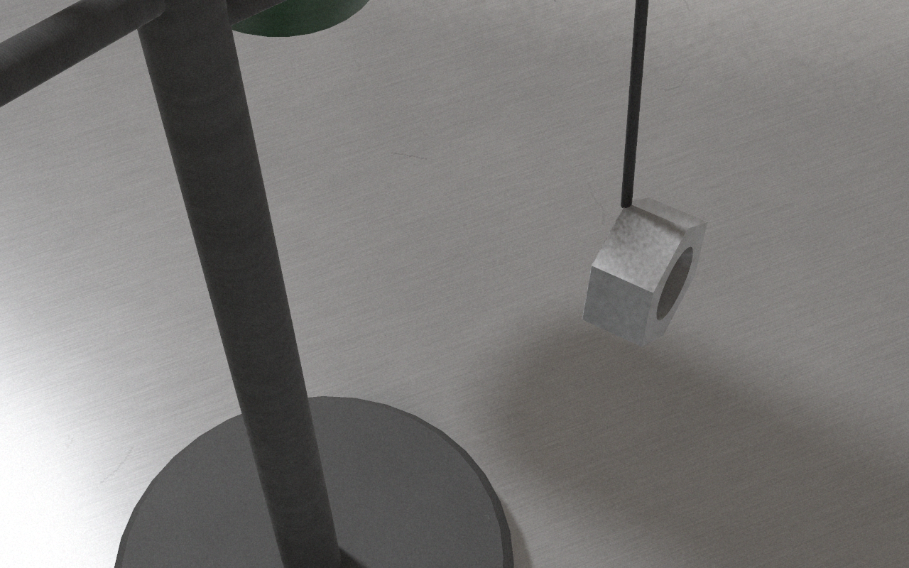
Q: For this image, determine the depth of the nut at (643, 270). Use inches. A rough figure will do. Just the number.
A: 15
Q: How much further away from here is the spot at (300, 68) than the spot at (87, 517)? Use inches. A rough figure will do. Just the number.
A: 4
Q: Tell me how far into the scene the spot at (630, 113) sits, measured from the camera. Use inches. A rough figure will do. Just the number.
A: 14
